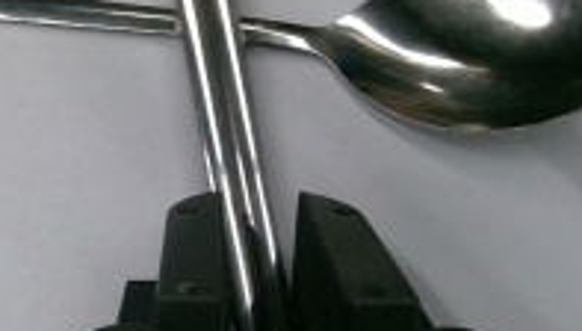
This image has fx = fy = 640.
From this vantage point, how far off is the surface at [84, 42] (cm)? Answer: Somewhere near 12.4 cm.
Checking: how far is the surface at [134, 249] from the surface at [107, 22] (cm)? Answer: I get 4.7 cm.
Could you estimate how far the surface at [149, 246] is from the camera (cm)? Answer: Close to 10.9 cm.
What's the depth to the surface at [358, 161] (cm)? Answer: Estimated at 12.2 cm.
